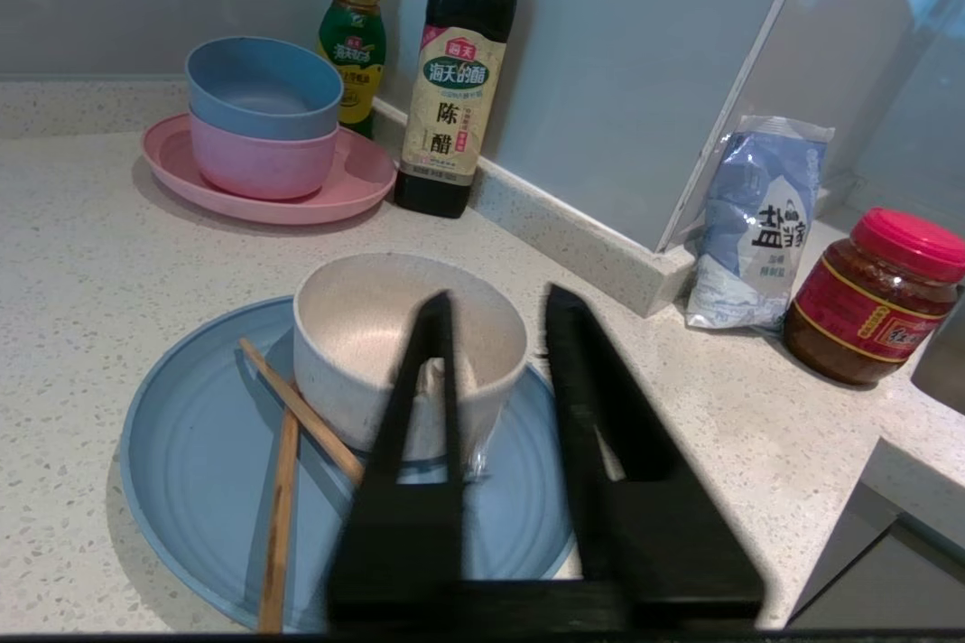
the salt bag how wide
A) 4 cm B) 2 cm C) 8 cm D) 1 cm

C

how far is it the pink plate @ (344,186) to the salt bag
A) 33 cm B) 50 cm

A

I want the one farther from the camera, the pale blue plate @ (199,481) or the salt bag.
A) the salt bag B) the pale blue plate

A

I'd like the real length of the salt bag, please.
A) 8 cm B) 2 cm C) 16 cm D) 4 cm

C

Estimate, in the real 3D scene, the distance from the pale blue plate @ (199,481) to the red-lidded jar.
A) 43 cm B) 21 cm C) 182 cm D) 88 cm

A

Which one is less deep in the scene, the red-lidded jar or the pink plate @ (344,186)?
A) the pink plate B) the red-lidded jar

B

